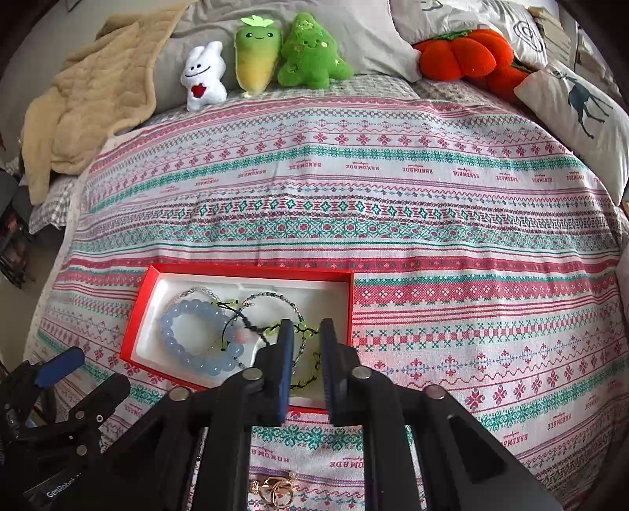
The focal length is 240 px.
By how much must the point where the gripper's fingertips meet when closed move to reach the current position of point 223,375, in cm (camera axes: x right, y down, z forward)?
(-6.0, 4.1, 2.3)

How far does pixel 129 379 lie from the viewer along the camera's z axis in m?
0.173

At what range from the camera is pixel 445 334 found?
6.79 inches

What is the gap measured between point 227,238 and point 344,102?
27.8 centimetres

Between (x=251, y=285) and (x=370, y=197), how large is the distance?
6.39 inches

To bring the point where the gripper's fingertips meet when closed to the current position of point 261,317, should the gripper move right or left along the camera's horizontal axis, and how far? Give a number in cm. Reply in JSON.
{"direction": "left", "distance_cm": 3.5}

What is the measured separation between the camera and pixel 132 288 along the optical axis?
226mm

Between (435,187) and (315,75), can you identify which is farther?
(315,75)

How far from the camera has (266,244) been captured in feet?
0.774

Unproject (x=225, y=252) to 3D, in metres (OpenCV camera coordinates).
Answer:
(-0.085, -0.013, 0.241)

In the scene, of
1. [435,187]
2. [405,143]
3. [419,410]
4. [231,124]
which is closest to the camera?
[419,410]

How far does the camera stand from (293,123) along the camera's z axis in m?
0.309

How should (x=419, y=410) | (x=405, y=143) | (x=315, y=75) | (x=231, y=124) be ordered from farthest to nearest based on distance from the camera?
1. (x=315, y=75)
2. (x=231, y=124)
3. (x=405, y=143)
4. (x=419, y=410)

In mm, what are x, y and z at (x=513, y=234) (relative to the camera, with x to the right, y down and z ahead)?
(243, -37, 206)

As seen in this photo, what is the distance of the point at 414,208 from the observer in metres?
0.246

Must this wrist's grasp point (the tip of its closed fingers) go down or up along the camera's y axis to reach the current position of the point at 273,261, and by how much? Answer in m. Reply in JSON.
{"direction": "up", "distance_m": 0.040}

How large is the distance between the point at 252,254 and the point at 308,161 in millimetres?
139

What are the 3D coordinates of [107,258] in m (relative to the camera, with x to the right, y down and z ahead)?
(-0.305, -0.012, 0.274)

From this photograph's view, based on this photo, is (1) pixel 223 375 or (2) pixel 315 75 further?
(2) pixel 315 75

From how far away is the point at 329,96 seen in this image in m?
0.338

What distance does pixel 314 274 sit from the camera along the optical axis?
169mm

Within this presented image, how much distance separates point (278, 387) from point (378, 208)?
0.222 metres

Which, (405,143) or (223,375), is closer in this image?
(223,375)

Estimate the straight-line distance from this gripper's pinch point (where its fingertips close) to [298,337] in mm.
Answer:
33

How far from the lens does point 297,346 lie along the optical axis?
15.7cm

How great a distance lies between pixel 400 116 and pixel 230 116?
0.909 feet

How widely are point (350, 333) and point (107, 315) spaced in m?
0.275
